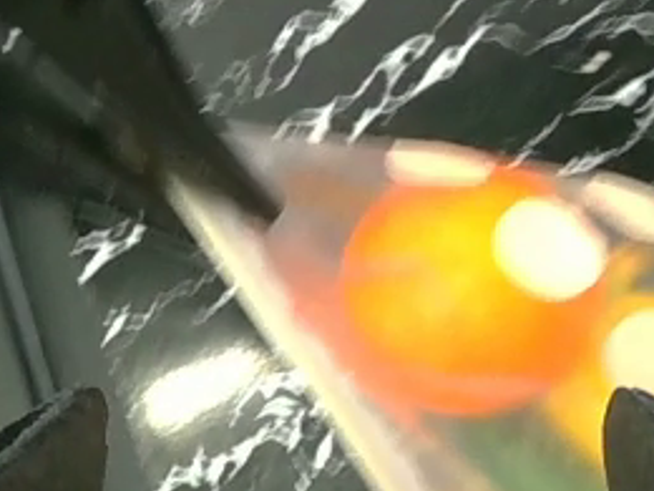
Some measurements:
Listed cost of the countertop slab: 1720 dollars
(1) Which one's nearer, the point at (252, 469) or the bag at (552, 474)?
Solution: bag at (552, 474)
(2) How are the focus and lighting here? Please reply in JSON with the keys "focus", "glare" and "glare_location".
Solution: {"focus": "blurry on the nearby objects", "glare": true, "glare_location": "on the orange and yellow objects, the pale rim and the dark surface"}
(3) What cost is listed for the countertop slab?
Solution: The listed cost of the countertop slab is 1720 dollars.
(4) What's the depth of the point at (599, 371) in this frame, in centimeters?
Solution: 23.3
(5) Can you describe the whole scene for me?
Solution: A glossy, round orange object sits close to the camera with a yellow object partly in view beside it, and they seem to be in or behind something pale-rimmed and see-through. The surface around them is dark with white marble-like veins. Dark gripper tips show at the lower corners, and a dark blurred shape comes in from the upper left.
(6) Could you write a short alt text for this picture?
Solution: A blurry close-up of a bright orange round object and a yellow one beside it, over a dark surface with white veins.
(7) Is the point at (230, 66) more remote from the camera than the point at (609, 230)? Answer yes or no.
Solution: yes
